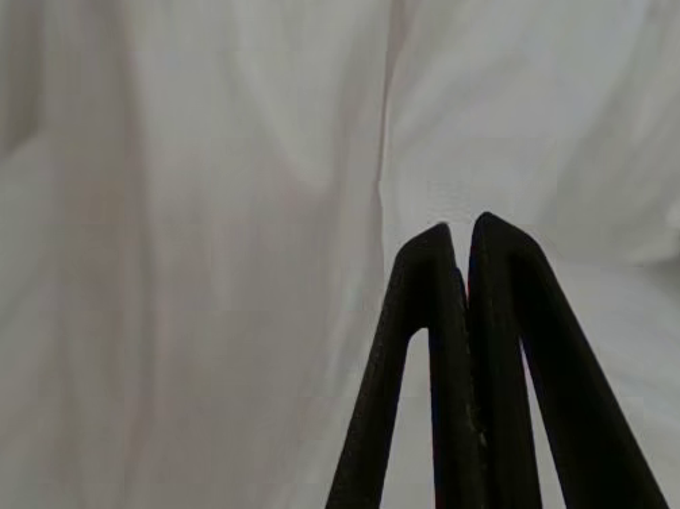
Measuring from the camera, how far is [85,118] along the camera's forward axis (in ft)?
1.09

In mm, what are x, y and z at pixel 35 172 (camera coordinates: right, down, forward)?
(-111, -30, 330)

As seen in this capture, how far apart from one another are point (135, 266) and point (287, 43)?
104mm

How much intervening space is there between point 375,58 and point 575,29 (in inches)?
3.77

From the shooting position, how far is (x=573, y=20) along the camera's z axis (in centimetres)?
38.9

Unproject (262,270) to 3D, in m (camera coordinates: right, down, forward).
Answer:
(-0.030, 0.006, 0.342)

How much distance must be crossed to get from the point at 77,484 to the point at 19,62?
16.2cm

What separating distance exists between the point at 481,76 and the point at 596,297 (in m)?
0.19

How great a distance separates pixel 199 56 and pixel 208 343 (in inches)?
4.24

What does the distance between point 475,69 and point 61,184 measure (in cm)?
17.6

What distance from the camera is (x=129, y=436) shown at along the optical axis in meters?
0.34

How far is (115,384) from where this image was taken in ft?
1.07

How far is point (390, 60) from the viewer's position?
1.201ft

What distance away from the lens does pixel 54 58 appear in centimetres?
32.5

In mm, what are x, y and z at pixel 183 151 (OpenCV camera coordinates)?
(-60, -39, 343)

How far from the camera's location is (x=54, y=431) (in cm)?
35.2

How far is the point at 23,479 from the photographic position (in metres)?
0.35

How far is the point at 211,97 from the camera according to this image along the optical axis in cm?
34.2
